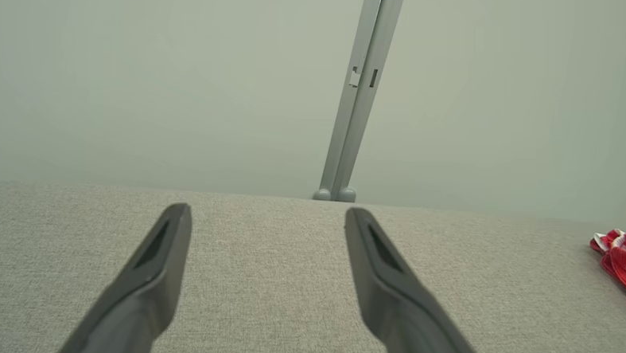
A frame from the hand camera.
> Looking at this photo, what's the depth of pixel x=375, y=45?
0.655 m
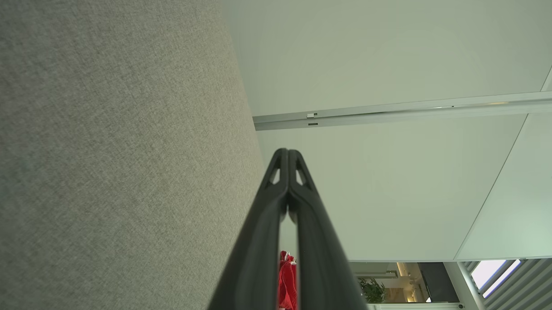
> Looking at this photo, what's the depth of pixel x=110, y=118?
0.131 m
